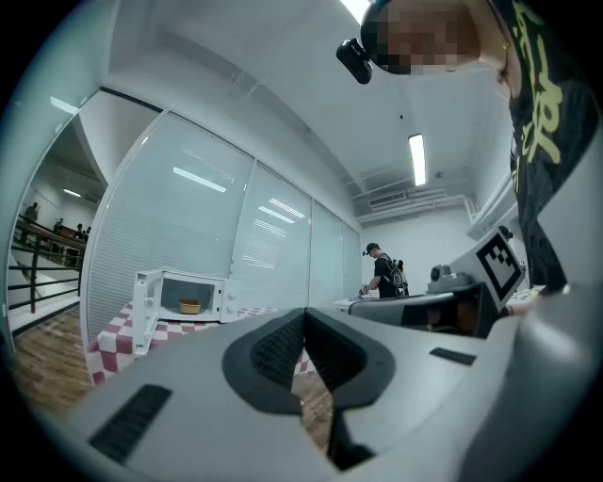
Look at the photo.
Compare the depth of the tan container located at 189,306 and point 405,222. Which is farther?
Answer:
point 405,222
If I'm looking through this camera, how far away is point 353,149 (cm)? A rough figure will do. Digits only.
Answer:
229
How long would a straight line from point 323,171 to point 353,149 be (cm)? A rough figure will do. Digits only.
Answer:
72
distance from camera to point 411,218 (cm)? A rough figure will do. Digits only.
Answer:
311
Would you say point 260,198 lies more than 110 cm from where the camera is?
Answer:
yes
